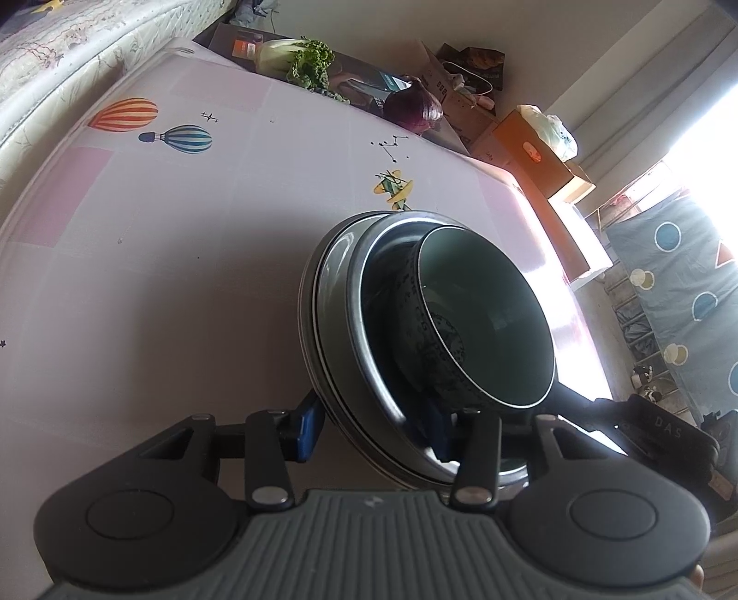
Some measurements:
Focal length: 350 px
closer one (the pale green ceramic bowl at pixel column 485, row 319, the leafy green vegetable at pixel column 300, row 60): the pale green ceramic bowl
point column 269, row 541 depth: 4.7 cm
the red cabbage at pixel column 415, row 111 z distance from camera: 48.5 cm
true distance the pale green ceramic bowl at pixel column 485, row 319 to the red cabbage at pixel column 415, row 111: 42.8 cm
